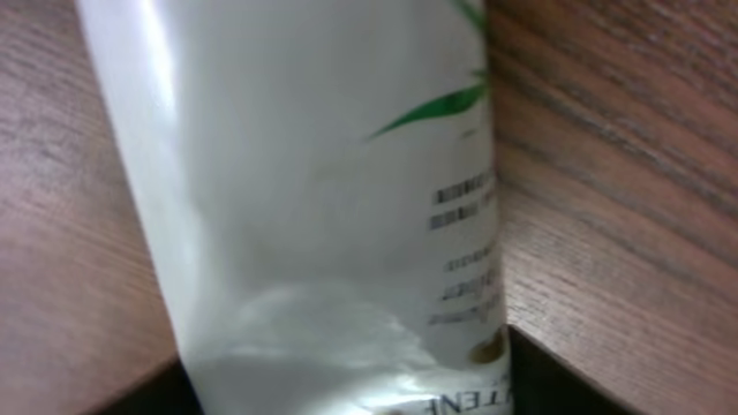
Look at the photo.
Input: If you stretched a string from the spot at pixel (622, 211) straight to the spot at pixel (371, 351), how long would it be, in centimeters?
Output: 7.5 centimeters
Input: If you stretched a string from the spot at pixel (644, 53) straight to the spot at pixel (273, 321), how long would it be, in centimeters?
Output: 9.3 centimeters
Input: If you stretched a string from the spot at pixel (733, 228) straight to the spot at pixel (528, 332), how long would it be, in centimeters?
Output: 5.7 centimeters
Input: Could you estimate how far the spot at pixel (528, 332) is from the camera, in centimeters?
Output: 11.0 centimeters
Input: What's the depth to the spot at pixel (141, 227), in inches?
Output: 4.2 inches
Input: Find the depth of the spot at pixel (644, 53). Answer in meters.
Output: 0.079 meters
